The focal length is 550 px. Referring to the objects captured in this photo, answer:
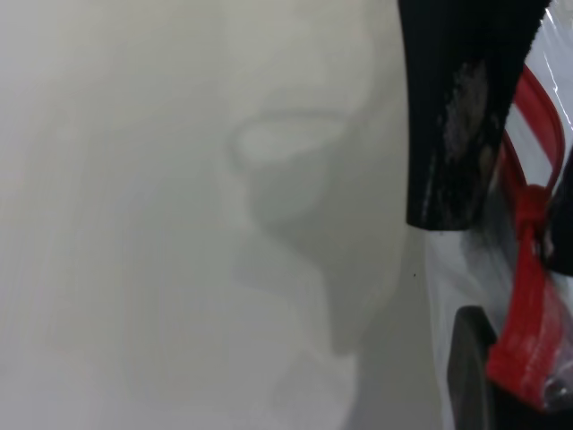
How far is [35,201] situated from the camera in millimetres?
322

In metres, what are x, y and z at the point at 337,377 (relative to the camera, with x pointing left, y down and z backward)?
(-0.022, 0.076, -0.269)

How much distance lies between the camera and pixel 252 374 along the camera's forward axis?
0.274m

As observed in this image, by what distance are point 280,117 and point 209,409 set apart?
0.562 feet

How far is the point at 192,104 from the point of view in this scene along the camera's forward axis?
342mm

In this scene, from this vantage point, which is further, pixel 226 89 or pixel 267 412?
pixel 226 89

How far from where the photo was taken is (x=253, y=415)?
0.869 ft

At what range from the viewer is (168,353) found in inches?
11.07

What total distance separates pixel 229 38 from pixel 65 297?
19.2cm

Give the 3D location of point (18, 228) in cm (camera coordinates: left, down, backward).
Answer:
(15.6, 0.4, -31.5)

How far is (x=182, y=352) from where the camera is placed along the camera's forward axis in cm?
28.1

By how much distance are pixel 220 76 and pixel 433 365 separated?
21.4cm

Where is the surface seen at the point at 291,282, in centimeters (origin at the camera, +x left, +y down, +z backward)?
(0.1, 3.3, -29.3)

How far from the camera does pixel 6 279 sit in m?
0.303

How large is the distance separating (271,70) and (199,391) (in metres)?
0.198

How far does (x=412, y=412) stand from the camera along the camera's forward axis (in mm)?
260

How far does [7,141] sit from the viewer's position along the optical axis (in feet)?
1.114

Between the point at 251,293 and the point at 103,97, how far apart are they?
0.533 feet

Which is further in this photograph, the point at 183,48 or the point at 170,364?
the point at 183,48

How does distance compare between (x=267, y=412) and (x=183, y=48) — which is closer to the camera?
(x=267, y=412)

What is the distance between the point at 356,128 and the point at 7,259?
212mm
